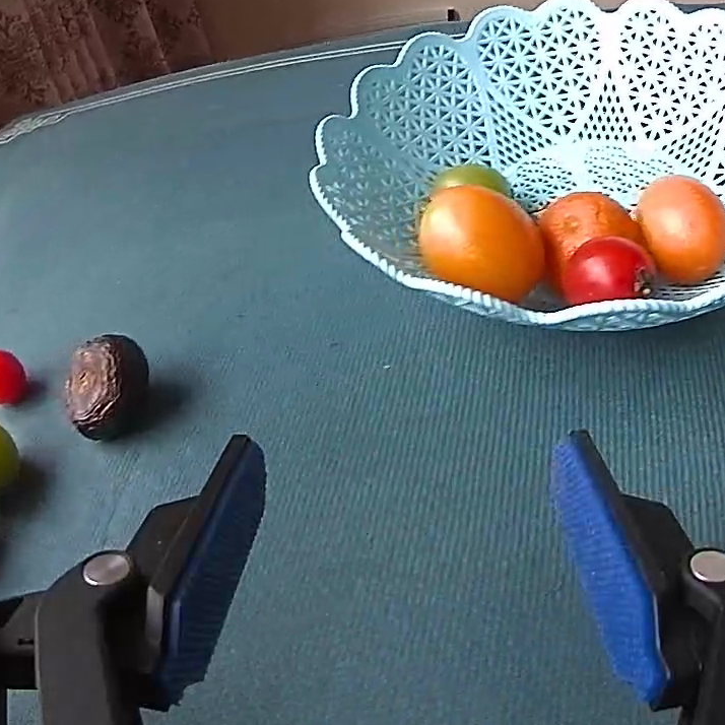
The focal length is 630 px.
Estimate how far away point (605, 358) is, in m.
0.21
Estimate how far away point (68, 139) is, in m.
0.47
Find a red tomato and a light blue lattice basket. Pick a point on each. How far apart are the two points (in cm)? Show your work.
Red tomato: pixel (604, 268), depth: about 18.6 cm
Light blue lattice basket: pixel (570, 93), depth: about 30.7 cm
Gap in the image plane: about 9.7 cm
Depth gap = 30.7 - 18.6 = 12.1 cm
Straight-line distance = sqrt(gap in the image plane^2 + depth gap^2) = sqrt(9.7^2 + 12.1^2) = 15.5 cm
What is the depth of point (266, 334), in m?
0.25
